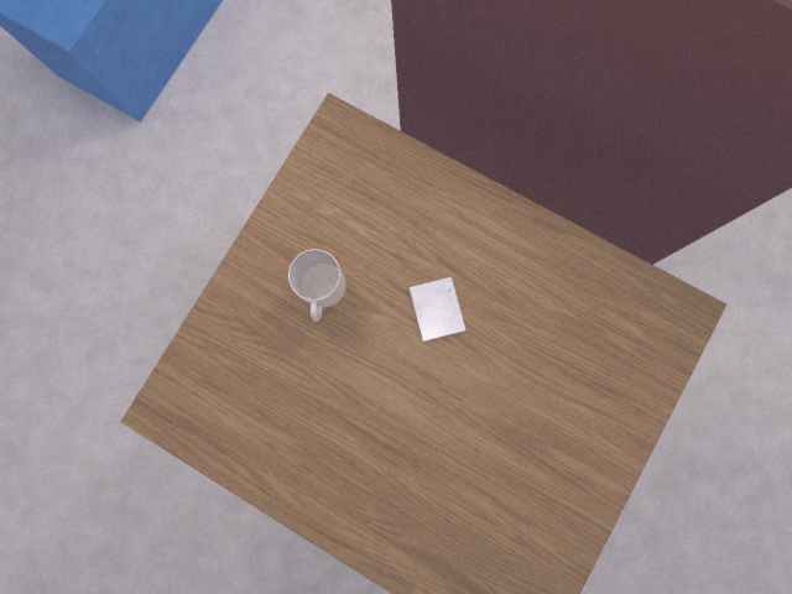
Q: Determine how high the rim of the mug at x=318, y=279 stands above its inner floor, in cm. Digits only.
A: 9
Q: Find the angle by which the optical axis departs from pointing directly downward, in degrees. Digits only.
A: 9
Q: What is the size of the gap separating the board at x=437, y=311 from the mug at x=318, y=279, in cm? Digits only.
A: 11
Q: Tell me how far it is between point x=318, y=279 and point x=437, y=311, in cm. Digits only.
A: 22
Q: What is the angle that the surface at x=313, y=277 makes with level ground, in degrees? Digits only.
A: 1
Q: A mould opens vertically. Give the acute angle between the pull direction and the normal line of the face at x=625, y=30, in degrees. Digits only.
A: 90
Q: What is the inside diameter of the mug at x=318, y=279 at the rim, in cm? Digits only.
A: 8
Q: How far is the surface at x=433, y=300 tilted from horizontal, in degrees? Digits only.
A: 0
